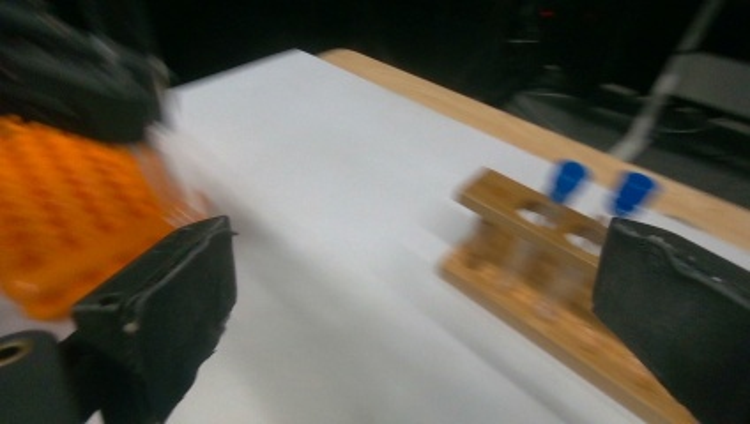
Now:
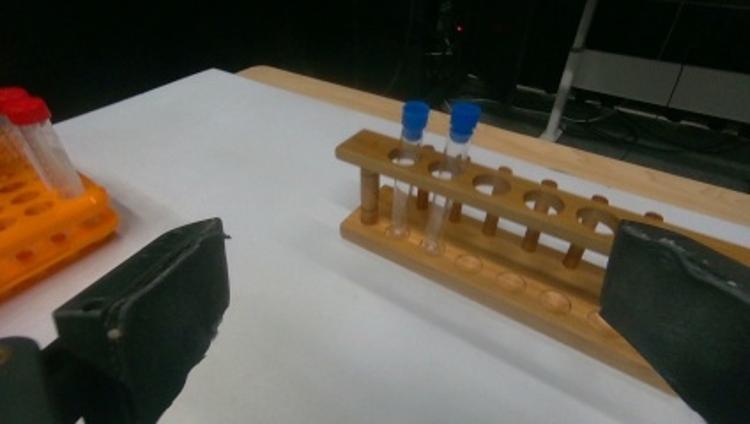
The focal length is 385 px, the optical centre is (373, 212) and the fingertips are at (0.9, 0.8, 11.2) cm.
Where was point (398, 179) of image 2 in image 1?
[525, 237]
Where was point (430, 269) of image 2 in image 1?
[538, 334]
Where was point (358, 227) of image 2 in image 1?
[458, 269]
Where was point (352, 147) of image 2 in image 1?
[476, 192]
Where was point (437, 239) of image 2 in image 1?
[557, 305]
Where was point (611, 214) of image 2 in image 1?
out of view
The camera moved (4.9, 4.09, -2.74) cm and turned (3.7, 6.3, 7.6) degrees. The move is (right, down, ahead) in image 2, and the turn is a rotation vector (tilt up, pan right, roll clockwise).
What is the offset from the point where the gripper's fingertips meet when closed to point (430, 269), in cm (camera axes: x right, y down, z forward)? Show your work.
In image 1: (538, 334)
Lens distortion: small
With the camera's turn undone = (538, 334) rotated by (-3.7, -6.3, -7.6) degrees = (509, 336)
Shift in x = 509 - 430 = 79 px
Pixels from centre = 509 - 373 = 136 px
Depth = (focal length * move right - pixels from centre * move ahead) / shift = (385 * 4.9 - 136 * (-2.74)) / 79 = (1886.5 - (-372.64)) / 79 = 2259.14 / 79 = 28.6 cm
Right of the camera = (x - centre x) * depth / focal length = (430 - 373) * 28.6 / 385 = 4.2 cm
Down from the camera = (y - centre y) * depth / focal length = (269 - 212) * 28.6 / 385 = 4.2 cm
From the fingertips = (right, down, depth) - fingertips = (4.2, 4.2, 28.6) - (0.9, 0.8, 11.2) = (3.3, 3.4, 17.4) cm
If I closed now, would that point be between the fingertips? no
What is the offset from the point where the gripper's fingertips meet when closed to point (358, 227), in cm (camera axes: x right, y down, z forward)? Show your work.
In image 1: (458, 269)
Lens distortion: small
With the camera's turn undone = (458, 269) rotated by (-3.7, -6.3, -7.6) degrees = (424, 284)
Shift in x = 424 - 358 = 66 px
Pixels from centre = 424 - 373 = 51 px
Depth = (focal length * move right - pixels from centre * move ahead) / shift = (385 * 4.9 - 51 * (-2.74)) / 66 = (1886.5 - (-139.74)) / 66 = 2026.24 / 66 = 30.7 cm
Right of the camera = (x - centre x) * depth / focal length = (358 - 373) * 30.7 / 385 = -1.2 cm
Down from the camera = (y - centre y) * depth / focal length = (227 - 212) * 30.7 / 385 = 1.2 cm
From the fingertips = (right, down, depth) - fingertips = (-1.2, 1.2, 30.7) - (0.9, 0.8, 11.2) = (-2.1, 0.4, 19.5) cm
If I closed now, would that point be between the fingertips? no
